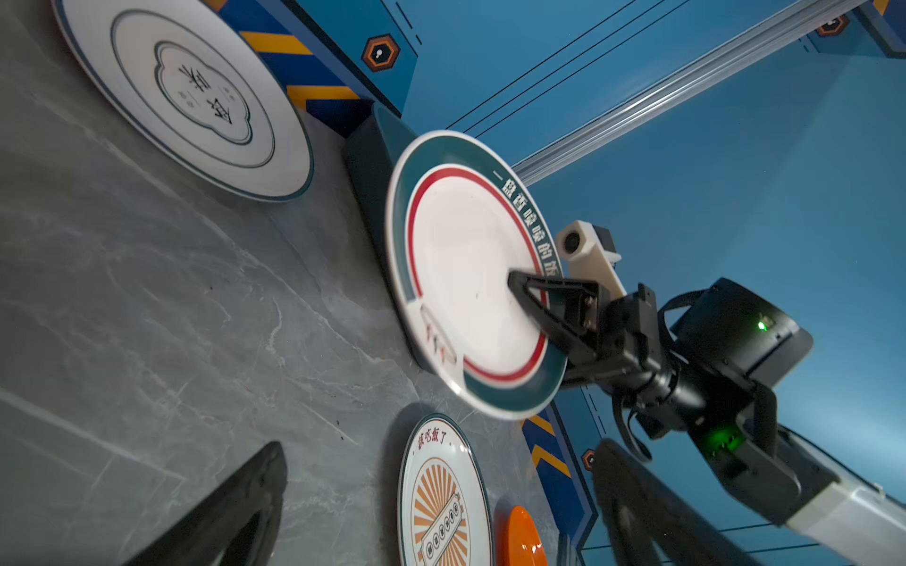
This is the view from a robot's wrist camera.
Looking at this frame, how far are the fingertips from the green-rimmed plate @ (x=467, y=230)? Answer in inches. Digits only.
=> 5.8
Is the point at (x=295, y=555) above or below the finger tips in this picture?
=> below
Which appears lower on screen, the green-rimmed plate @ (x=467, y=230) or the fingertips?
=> the fingertips
